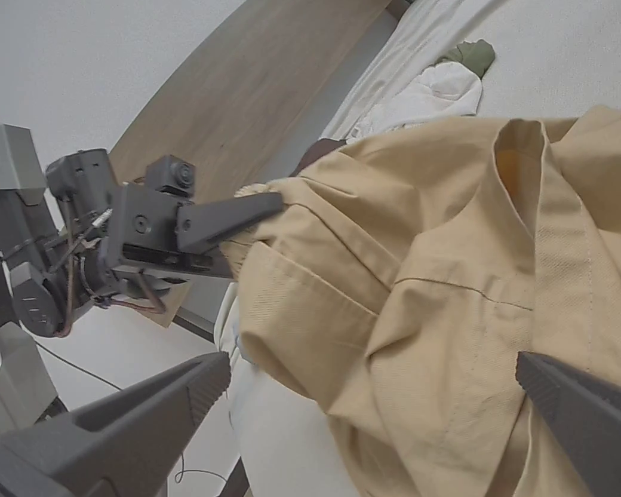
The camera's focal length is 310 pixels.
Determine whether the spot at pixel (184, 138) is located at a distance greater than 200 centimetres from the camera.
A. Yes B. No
B
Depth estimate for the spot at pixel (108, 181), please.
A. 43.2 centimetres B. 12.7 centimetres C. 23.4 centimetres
C
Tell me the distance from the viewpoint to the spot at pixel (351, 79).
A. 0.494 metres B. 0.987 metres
B
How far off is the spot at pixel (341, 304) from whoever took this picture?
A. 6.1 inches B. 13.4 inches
A
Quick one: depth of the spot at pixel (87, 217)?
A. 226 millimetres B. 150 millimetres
A
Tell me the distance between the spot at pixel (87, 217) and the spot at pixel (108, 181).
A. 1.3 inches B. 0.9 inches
A
